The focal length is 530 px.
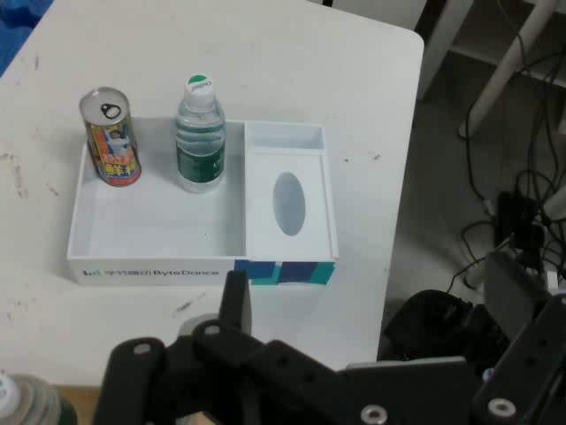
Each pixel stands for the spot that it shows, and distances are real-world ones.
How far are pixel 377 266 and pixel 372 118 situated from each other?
9.40 inches

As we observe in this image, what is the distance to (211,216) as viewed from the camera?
675 millimetres

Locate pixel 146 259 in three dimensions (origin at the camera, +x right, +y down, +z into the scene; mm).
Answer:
(-149, 52, 582)

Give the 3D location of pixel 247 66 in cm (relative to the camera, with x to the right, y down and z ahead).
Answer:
(-5.5, -22.1, 81.5)

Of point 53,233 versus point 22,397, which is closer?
point 22,397

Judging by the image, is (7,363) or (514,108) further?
(514,108)

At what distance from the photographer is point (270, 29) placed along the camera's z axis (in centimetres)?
86.2

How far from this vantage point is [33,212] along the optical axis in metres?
0.653

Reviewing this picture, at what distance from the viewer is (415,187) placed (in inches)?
64.02

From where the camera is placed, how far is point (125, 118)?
1.913 feet

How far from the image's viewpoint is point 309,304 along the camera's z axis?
0.645 m

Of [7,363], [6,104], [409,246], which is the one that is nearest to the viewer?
[7,363]

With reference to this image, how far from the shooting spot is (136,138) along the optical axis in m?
0.687

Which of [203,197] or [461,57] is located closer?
[203,197]

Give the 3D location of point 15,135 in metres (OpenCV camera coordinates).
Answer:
(-0.349, -0.100, 0.703)

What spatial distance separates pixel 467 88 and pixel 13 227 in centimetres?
162.2

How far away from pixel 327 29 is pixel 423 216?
2.737 ft

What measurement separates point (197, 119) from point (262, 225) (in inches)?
5.39

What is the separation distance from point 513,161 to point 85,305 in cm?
151.1

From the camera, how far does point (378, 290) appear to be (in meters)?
0.667

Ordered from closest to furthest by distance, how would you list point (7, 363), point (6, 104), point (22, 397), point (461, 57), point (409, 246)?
point (22, 397) < point (7, 363) < point (6, 104) < point (409, 246) < point (461, 57)

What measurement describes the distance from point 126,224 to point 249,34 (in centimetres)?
37.8

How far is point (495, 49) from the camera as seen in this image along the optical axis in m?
1.957
